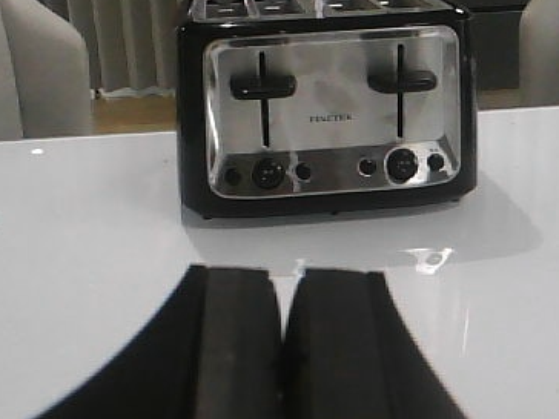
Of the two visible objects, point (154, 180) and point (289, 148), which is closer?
point (289, 148)

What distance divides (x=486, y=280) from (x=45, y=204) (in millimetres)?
412

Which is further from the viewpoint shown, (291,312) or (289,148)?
(289,148)

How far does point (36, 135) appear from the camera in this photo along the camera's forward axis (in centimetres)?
156.6

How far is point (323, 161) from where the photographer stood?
63.7 cm

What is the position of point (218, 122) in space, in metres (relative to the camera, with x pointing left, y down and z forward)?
(0.050, -0.073, 0.621)

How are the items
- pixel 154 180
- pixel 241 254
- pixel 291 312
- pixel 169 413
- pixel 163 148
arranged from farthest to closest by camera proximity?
1. pixel 163 148
2. pixel 154 180
3. pixel 241 254
4. pixel 291 312
5. pixel 169 413

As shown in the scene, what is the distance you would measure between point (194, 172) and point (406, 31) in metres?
0.212

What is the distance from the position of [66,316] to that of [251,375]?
462 mm

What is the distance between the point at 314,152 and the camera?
2.091 feet

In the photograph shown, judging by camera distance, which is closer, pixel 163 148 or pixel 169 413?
pixel 169 413

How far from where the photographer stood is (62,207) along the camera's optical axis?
709mm

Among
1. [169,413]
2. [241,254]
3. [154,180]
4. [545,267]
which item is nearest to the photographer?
[169,413]

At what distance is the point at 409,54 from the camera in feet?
1.995

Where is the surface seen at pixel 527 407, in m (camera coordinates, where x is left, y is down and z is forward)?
(-0.133, 0.106, 0.415)

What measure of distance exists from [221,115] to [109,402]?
547 millimetres

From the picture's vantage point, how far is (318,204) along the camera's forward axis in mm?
644

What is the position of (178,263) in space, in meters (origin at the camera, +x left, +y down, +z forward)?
(0.078, 0.042, 0.593)

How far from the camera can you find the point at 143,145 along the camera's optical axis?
0.874m

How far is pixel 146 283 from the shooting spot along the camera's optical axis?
1.858ft

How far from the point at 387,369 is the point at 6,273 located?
549 mm

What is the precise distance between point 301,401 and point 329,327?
0.017 metres

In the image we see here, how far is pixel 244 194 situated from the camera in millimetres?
637
